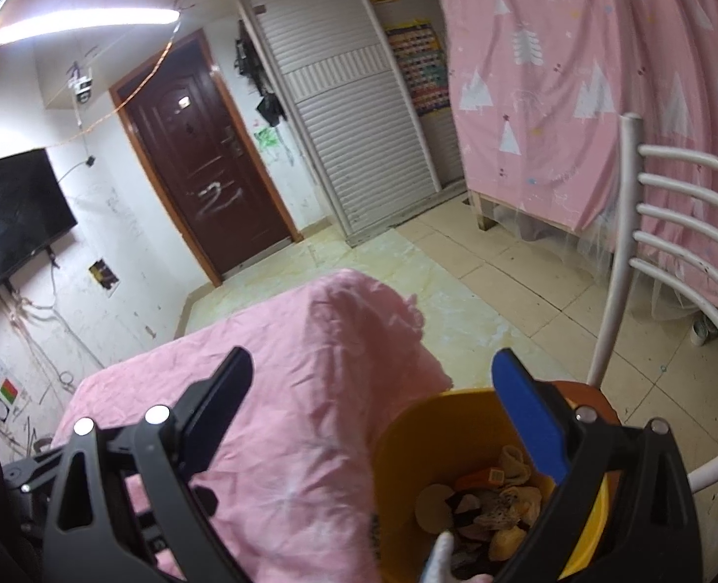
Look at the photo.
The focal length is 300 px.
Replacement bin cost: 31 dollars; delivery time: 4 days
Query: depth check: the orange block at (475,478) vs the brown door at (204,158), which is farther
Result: The brown door.
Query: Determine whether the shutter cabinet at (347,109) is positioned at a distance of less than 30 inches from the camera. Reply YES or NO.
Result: NO.
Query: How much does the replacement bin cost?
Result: The replacement bin costs 31 dollars.
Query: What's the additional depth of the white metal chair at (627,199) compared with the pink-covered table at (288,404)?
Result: 1.4 inches.
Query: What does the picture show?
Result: It shows a tiled room with pink fabric draped in the foreground, a yellow bin holding some discarded items, a white chair, a pink curtain and a closed brown door.
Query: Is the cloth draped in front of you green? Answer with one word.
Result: No
